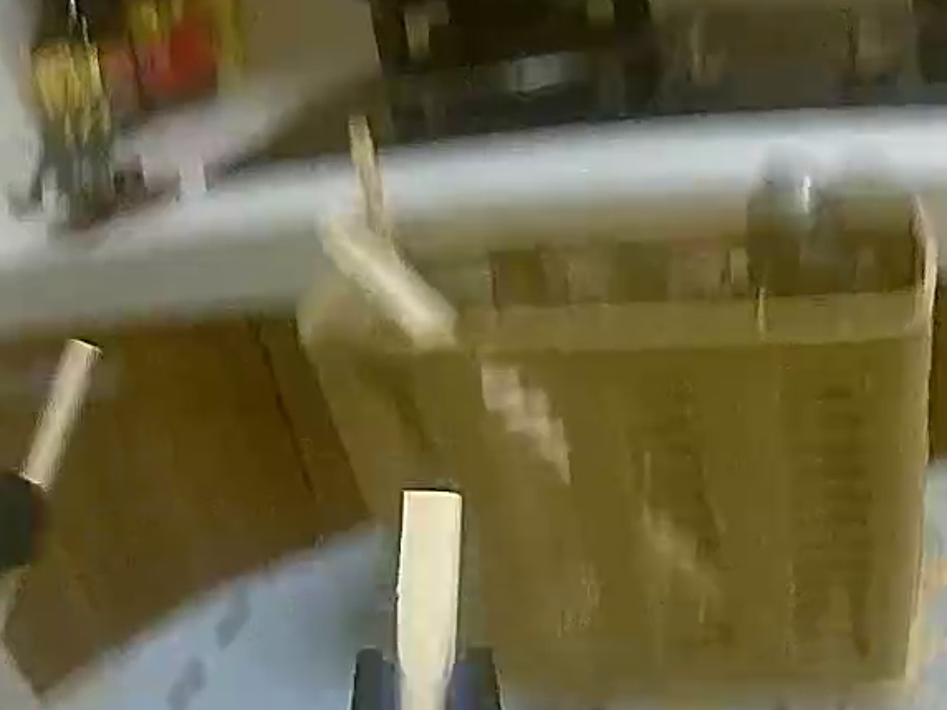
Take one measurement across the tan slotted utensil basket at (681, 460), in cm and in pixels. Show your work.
Physical size ≈ 15.6 cm
Edge pixels: (617, 220), (623, 692)
Size in pixels = √((623 − 617)² + (692 − 220)²) = 472 px
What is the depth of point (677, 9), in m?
0.842
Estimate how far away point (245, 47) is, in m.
1.104
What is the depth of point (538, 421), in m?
0.286
